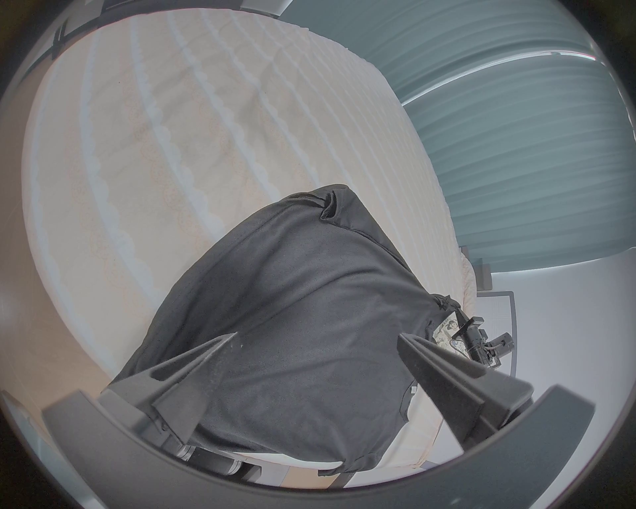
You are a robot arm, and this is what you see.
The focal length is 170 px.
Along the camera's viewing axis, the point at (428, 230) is 57.0 cm out.
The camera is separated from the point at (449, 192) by 120.8 cm.
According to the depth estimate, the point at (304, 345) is 18.6 cm from the camera.
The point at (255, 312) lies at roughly 15.8 cm from the camera.
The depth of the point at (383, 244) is 31.1 cm.
